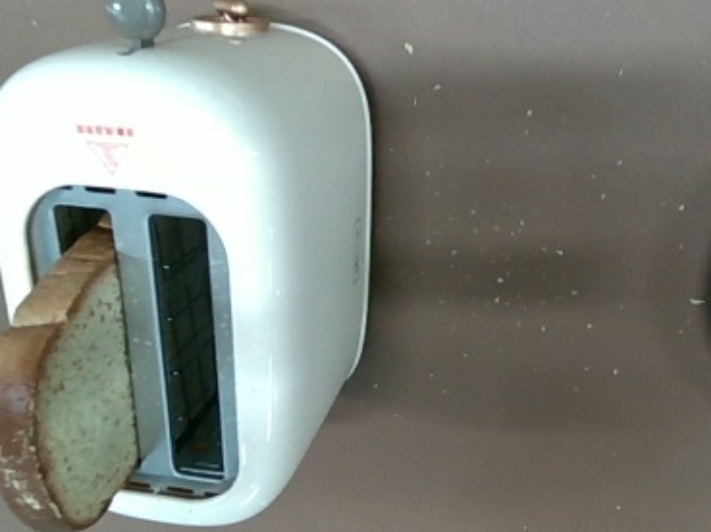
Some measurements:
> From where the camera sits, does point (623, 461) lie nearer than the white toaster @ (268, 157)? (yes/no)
no
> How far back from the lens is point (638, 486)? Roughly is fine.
19 in
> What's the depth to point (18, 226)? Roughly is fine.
13 in
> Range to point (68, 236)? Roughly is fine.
13 in
